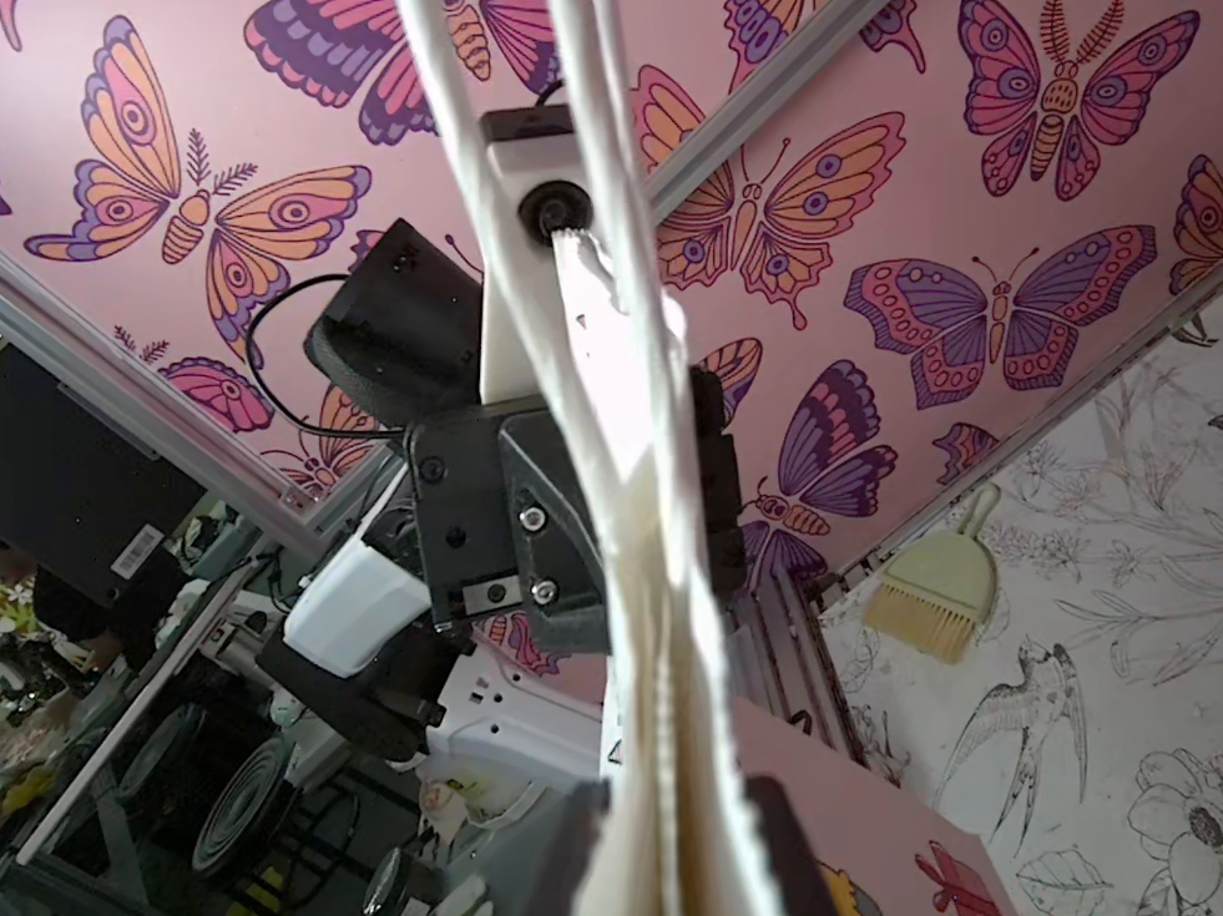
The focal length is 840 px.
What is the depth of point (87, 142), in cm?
67.2
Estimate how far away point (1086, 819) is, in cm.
53.7
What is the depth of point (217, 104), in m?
0.67
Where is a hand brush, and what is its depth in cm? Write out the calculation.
Pixel: (935, 588)
Endpoints: (911, 645), (988, 483)
Span in pixels = sqrt((988 - 911)**2 + (645 - 483)**2) = 179 px
True span ~ 15.5 cm
Depth = focal length * true span / span in pixels = 840 * 15.5 / 179 = 72.7 cm
